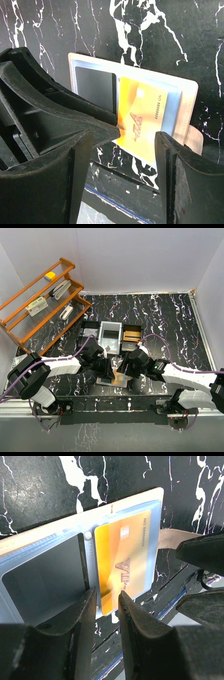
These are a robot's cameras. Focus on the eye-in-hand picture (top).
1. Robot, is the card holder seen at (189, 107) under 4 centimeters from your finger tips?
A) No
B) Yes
A)
